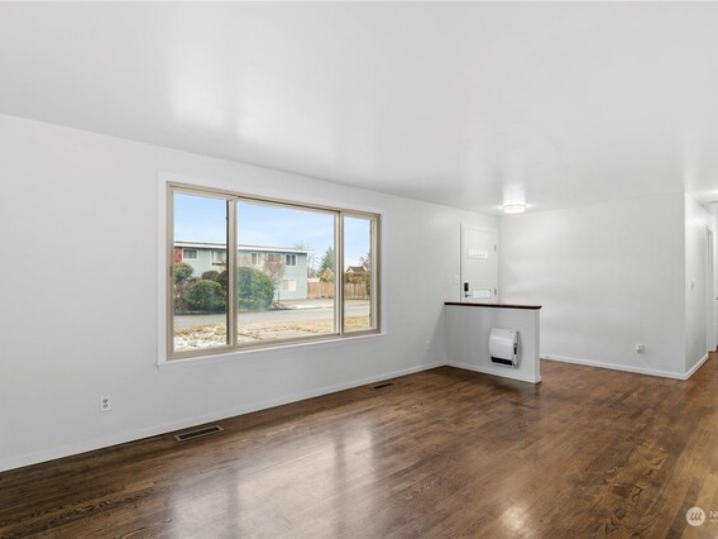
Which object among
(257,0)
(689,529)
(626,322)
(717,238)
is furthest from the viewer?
(717,238)

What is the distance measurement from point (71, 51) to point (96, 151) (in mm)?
1325

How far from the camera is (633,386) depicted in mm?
4699

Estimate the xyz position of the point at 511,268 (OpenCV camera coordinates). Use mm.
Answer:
(2768, -14, 6997)

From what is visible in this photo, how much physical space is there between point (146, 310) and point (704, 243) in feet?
26.0

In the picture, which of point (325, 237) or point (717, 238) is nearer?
point (325, 237)

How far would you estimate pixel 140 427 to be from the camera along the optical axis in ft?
11.1

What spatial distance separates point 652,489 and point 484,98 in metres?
2.72

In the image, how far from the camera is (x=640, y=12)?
1.64m

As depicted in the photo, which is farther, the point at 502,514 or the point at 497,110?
the point at 497,110

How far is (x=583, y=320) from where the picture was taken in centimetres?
595

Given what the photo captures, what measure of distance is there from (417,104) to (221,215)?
7.48 feet

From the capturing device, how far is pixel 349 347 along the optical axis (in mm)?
4873

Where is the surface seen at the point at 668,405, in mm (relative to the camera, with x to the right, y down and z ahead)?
(3253, 1428, 3989)

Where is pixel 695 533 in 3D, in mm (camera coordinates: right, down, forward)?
(1788, 1398, 2005)

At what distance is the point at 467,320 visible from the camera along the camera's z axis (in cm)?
584

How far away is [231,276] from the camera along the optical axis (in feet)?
13.0

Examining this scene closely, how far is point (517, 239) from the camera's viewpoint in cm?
691

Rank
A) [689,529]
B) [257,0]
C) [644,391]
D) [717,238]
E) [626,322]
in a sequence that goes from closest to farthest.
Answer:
1. [257,0]
2. [689,529]
3. [644,391]
4. [626,322]
5. [717,238]

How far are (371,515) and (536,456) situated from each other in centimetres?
146

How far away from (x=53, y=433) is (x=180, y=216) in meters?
1.94

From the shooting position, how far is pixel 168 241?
11.7 feet
